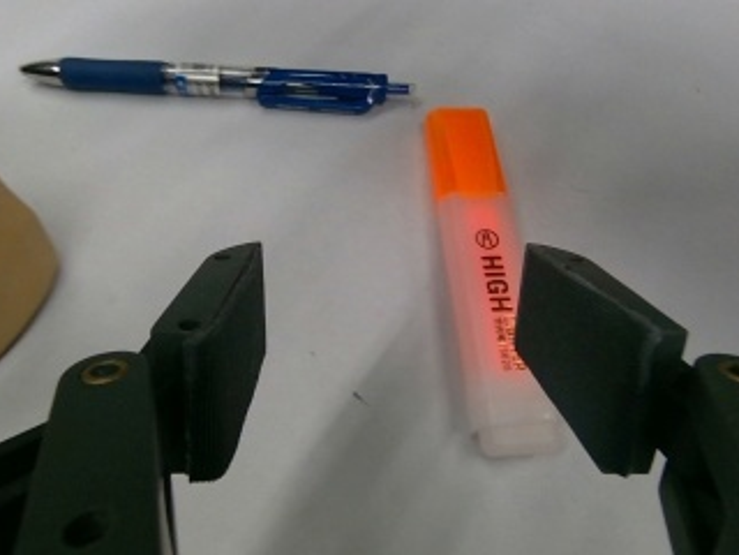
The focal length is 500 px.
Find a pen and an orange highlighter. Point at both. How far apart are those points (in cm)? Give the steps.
Pen: pixel (292, 89), depth ≈ 18.8 cm
Orange highlighter: pixel (511, 412), depth ≈ 13.6 cm
Difference across the image ≈ 12.7 cm
Depth difference = 18.8 - 13.6 = 5.2 cm
Distance = √(difference across the image² + depth difference²) = √(12.7² + 5.2²) = 13.7 cm
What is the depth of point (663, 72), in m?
0.220
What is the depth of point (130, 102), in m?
0.190
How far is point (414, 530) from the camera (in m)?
0.129
